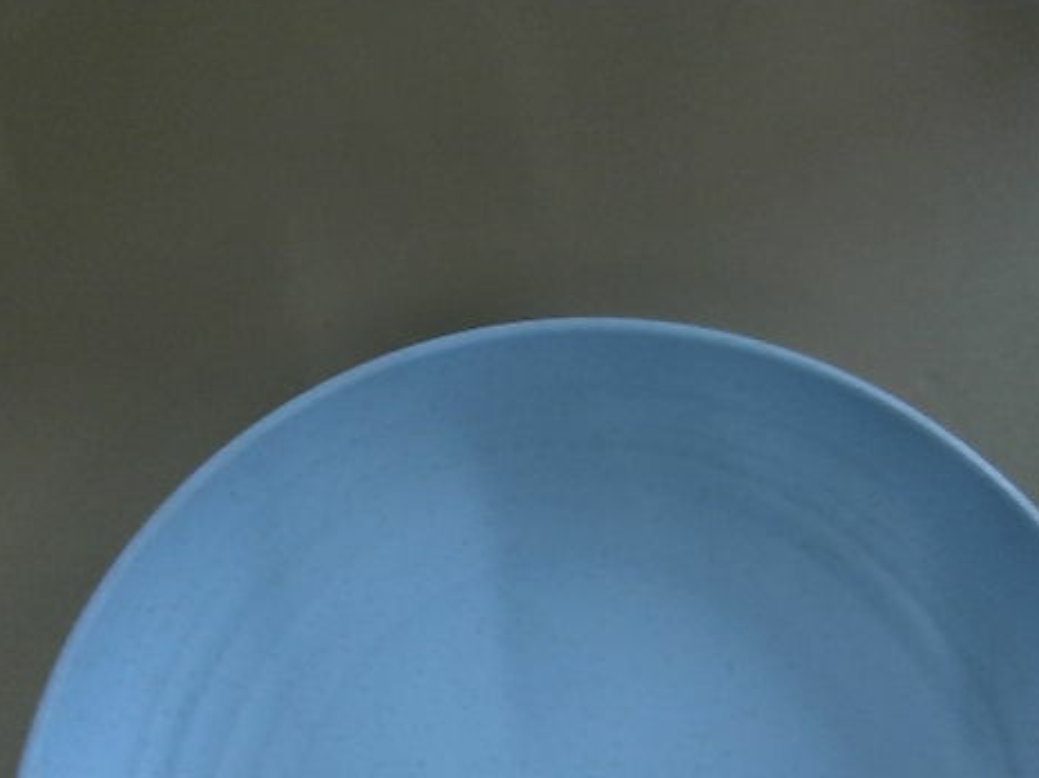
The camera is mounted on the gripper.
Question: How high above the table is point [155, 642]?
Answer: About 0.021 m.

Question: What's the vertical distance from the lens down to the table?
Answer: About 0.228 m.

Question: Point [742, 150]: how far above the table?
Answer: About 0.000 m.

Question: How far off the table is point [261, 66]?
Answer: About 0.000 m.

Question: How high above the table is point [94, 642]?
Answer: About 0.030 m.

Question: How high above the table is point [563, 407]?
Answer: About 0.015 m.

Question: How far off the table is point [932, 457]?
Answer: About 0.023 m.

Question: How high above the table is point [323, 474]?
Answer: About 0.019 m.

